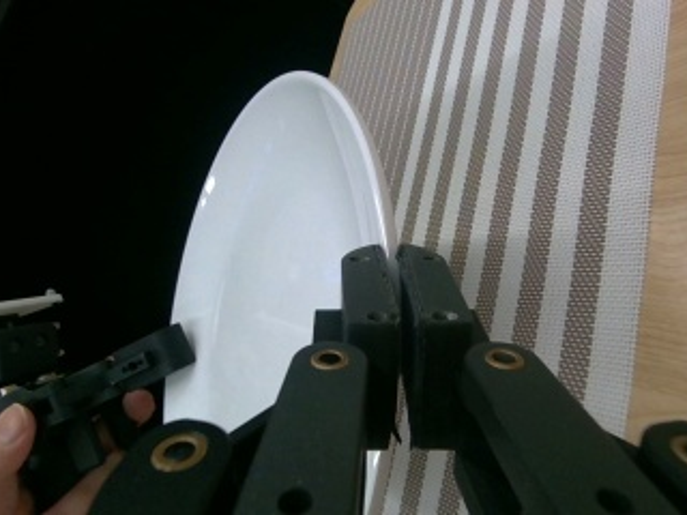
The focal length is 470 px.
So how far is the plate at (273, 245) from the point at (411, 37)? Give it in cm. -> 22.2 cm
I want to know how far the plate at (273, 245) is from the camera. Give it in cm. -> 21.4 cm
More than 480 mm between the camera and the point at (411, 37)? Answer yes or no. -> No
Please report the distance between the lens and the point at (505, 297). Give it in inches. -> 7.8 in
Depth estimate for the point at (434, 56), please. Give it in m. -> 0.308 m
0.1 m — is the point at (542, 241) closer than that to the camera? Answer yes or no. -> No
